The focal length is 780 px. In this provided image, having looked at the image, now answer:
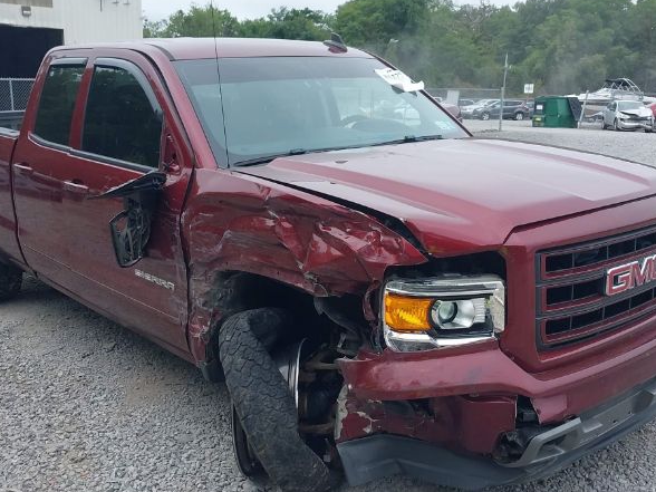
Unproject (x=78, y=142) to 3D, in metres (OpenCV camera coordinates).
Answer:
(-1.43, -0.60, 4.50)

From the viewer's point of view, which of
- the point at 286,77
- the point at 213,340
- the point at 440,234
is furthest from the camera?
the point at 286,77

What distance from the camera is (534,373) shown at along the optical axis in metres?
2.74

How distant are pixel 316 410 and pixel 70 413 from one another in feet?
5.42

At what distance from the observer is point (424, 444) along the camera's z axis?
286cm

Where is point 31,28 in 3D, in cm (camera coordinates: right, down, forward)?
(-999, -733, 2648)

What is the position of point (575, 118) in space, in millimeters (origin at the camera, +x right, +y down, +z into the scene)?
(9968, -5123, 31807)

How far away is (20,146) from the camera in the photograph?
5.11 metres

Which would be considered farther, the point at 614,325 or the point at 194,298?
the point at 194,298

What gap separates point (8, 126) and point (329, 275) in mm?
4962

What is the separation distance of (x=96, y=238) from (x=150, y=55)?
3.36ft

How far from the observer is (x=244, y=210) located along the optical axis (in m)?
3.20

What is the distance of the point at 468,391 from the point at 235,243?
3.83 feet

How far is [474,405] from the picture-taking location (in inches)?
106

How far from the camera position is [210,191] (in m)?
3.40

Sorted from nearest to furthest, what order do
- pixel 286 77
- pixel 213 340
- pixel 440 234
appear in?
pixel 440 234 → pixel 213 340 → pixel 286 77

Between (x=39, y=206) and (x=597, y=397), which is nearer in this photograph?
(x=597, y=397)

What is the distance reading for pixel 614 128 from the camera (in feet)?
104

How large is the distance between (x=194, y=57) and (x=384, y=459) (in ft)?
7.52

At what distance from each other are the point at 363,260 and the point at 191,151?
1278 millimetres

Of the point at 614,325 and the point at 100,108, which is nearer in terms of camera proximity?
the point at 614,325

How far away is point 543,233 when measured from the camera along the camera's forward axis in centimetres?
272

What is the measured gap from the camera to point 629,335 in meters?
3.07
